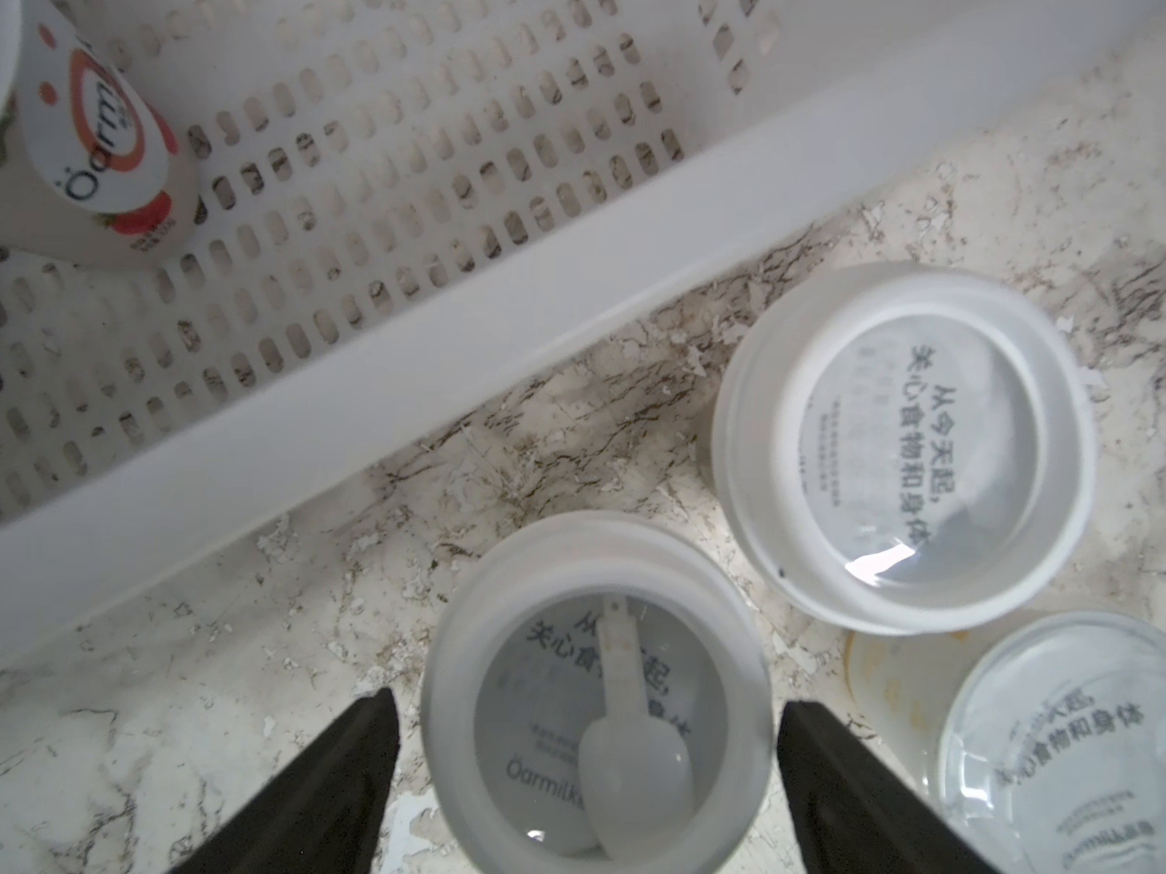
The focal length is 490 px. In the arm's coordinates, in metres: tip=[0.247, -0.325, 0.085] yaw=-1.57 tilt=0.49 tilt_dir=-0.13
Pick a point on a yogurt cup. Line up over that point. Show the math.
Yogurt cup: at (499, 620)
Going straight down, the gripper lands at: (586, 722)
Gap right in the picture ≈ -0.016 m
Gap up in the picture ≈ 0.020 m
Picture right, in the arm's axes = (cos(yaw), sin(yaw)) = (cos(-1.57), sin(-1.57)) = (0.001, -1.000)
Picture up, in the arm's axes = (-sin(yaw), cos(yaw)) = (1.000, 0.001)
Move = gap right × picture right + gap up × picture up = -0.016 × (0.001, -1.000) + 0.020 × (1.000, 0.001) = (0.020, 0.016) m
Goal = tip + move = (0.247, -0.325) + (0.020, 0.016) = (0.267, -0.309) m
Distance to move = √(0.020² + 0.016²) = 0.026 m
Lined up before moving (within 0.02 m)? 0.026 ≥ 0.02, so no
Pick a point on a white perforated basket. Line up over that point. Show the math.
White perforated basket: at (479, 174)
Going straight down, the gripper lands at: (586, 722)
Gap right in the picture ≈ -0.030 m
Gap up in the picture ≈ 0.135 m
Picture right, in the arm's axes = (cos(yaw), sin(yaw)) = (cos(-1.57), sin(-1.57)) = (0.001, -1.000)
Picture up, in the arm's axes = (-sin(yaw), cos(yaw)) = (1.000, 0.001)
Move = gap right × picture right + gap up × picture up = -0.030 × (0.001, -1.000) + 0.135 × (1.000, 0.001) = (0.135, 0.030) m
Goal = tip + move = (0.247, -0.325) + (0.135, 0.030) = (0.382, -0.295) m
Distance to move = √(0.135² + 0.030²) = 0.138 m
Lined up before moving (within 0.02 m)? 0.138 ≥ 0.02, so no
